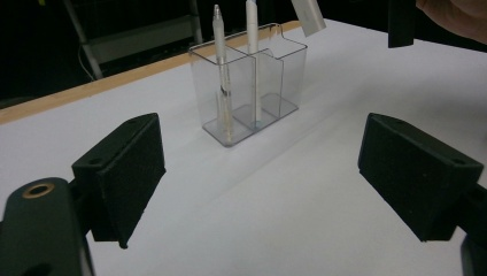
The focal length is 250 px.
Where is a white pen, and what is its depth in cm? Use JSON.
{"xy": [224, 94], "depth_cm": 24.8}
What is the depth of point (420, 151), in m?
0.07
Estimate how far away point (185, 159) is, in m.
0.28
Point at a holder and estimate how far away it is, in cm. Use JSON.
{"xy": [262, 77], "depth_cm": 26.6}
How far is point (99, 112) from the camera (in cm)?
36.5
